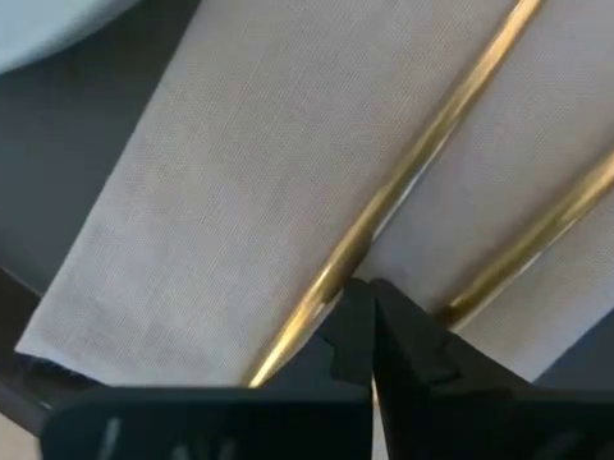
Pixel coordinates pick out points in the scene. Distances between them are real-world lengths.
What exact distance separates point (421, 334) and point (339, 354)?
0.017 metres

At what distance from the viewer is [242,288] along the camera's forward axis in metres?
0.109

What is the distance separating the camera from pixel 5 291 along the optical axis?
5.02 inches

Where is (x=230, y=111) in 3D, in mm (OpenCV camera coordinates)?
(-18, -28, 98)

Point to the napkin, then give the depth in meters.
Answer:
(241, 192), 0.102 meters

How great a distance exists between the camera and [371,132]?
93mm

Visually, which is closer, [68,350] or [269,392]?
[269,392]

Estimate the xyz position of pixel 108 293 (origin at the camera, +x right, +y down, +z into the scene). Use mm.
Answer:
(-53, 17, 114)

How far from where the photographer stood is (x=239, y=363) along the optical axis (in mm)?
114

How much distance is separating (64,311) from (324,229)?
76 mm

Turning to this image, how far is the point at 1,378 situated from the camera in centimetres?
11.6

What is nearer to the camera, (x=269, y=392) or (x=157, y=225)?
(x=269, y=392)

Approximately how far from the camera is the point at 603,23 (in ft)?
0.257

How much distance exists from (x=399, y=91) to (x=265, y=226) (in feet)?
0.147

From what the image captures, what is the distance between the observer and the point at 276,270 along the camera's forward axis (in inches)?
4.19

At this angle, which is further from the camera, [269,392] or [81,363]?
[81,363]

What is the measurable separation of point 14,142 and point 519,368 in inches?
5.72

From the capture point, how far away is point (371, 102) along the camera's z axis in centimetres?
9.1
